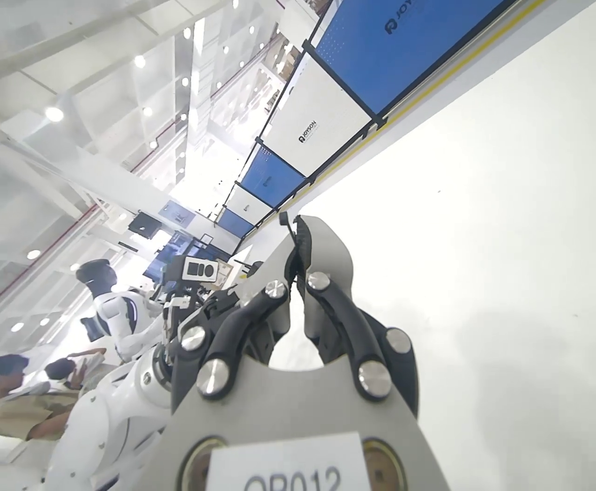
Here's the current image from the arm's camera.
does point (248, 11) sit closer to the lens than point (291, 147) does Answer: no
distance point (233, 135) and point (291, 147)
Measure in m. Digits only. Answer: 3.39
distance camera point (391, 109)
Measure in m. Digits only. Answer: 2.05
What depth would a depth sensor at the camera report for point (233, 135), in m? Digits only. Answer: 5.25
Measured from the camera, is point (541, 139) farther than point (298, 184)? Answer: no
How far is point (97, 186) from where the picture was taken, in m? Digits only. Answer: 3.33
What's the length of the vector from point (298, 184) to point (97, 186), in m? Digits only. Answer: 3.23
